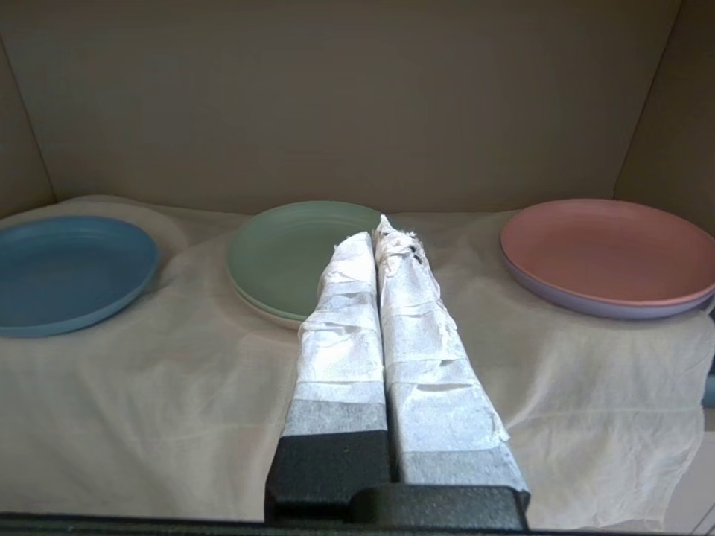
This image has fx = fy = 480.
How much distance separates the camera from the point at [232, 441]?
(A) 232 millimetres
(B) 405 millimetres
(B) 405 millimetres
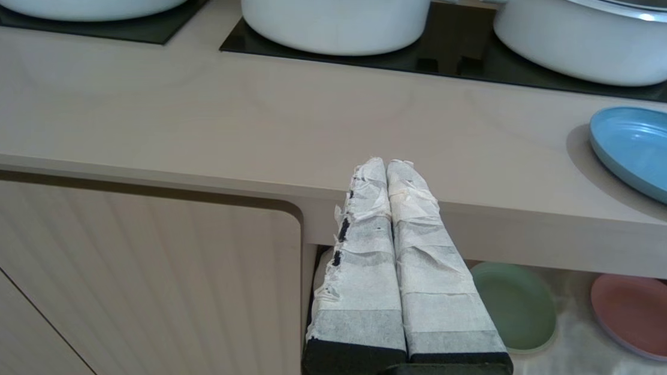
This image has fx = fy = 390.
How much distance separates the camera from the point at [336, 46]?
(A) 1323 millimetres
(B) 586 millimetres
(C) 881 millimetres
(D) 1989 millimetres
(B) 586 millimetres
